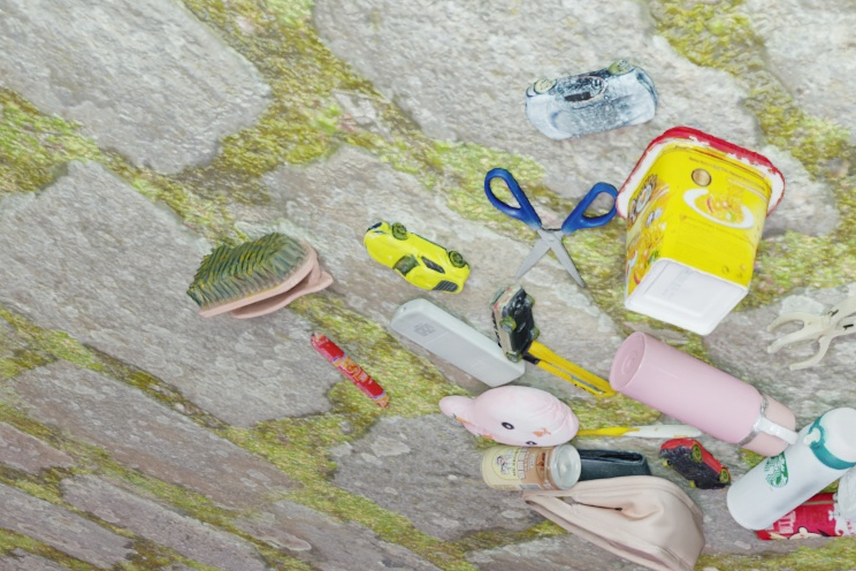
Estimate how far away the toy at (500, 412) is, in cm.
120.6
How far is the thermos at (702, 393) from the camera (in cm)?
107.2
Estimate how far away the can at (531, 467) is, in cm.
128.1
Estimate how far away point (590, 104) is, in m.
0.776
